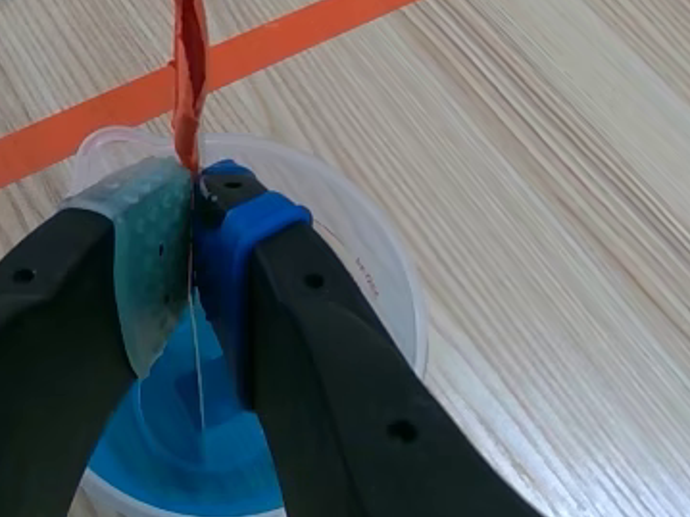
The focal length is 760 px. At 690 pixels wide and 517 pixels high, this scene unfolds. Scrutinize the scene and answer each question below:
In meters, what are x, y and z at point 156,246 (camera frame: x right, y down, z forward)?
(-0.028, -0.002, 0.112)

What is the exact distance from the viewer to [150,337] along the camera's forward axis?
0.383 ft

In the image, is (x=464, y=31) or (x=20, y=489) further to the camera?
(x=464, y=31)

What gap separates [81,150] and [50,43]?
2.18 inches

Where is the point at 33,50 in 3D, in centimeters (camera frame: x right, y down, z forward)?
(-12.9, -8.5, 29.3)

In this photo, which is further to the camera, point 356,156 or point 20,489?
point 356,156

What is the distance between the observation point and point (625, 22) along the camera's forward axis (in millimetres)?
357

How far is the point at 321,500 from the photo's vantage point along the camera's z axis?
2.96 inches

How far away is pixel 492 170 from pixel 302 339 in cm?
24.3

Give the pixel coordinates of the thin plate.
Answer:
[197, 362]

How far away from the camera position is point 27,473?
8.3cm

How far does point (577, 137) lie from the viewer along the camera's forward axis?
1.066 ft

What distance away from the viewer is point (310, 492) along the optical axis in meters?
0.08

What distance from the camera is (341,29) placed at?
0.33m

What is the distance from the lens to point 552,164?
317 millimetres

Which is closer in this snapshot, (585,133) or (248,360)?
(248,360)

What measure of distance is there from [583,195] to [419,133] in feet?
0.23

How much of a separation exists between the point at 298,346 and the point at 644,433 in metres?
0.23

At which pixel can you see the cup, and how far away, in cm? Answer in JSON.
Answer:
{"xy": [377, 266], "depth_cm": 28.5}
